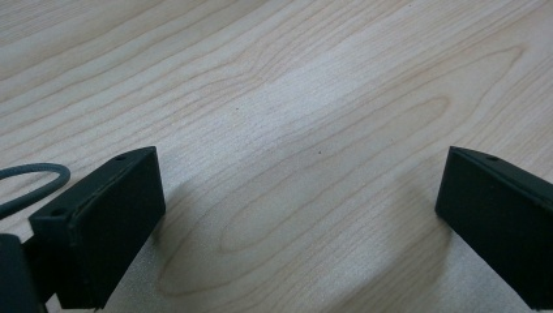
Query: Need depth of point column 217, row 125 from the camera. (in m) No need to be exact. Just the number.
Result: 0.11
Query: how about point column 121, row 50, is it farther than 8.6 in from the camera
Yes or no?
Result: no
